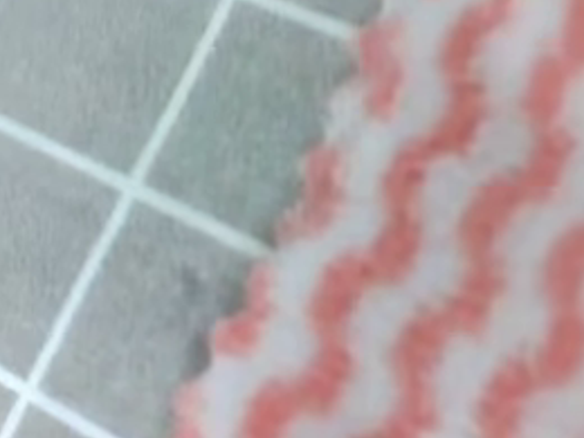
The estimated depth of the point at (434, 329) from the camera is 8.0 inches.
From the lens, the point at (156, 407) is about 8.5 inches away.
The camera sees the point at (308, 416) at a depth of 8.1 inches.
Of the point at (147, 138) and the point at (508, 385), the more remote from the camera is the point at (147, 138).
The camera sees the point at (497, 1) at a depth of 8.4 inches.
